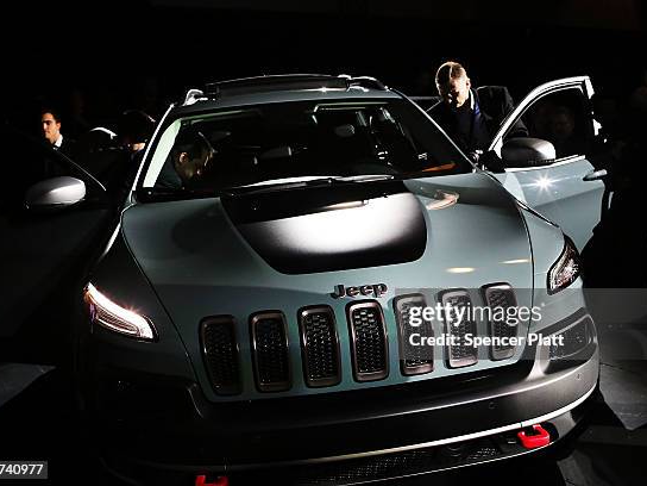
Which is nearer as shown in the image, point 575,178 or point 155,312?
point 155,312

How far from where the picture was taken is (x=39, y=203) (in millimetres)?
3769

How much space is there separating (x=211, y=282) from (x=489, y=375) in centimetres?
94

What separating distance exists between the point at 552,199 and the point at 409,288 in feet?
7.15

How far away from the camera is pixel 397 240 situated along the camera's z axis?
281cm

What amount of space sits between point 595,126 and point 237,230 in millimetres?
2898

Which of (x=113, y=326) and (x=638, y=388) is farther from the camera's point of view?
(x=638, y=388)

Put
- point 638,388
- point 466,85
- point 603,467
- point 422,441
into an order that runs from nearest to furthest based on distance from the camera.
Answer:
point 422,441
point 603,467
point 638,388
point 466,85

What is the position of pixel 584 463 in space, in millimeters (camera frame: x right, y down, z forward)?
(1052, 889, 3297)

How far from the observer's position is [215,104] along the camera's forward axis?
4.14 m

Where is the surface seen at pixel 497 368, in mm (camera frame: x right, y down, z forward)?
(559, 402, 2625)

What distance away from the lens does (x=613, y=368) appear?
438 centimetres

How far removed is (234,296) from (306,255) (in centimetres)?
29

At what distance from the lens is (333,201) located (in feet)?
10.4

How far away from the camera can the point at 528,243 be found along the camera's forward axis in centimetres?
283

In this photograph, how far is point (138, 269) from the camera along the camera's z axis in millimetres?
2792

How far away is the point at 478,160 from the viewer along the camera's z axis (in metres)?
4.31

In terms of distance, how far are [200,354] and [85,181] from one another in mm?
2133

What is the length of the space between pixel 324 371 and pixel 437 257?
1.76ft

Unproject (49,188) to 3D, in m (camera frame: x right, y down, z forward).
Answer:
(-1.26, -0.25, 3.78)

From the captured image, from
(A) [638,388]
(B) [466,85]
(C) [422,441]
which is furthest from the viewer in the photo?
(B) [466,85]

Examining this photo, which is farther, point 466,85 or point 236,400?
point 466,85

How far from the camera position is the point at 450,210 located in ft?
10.1
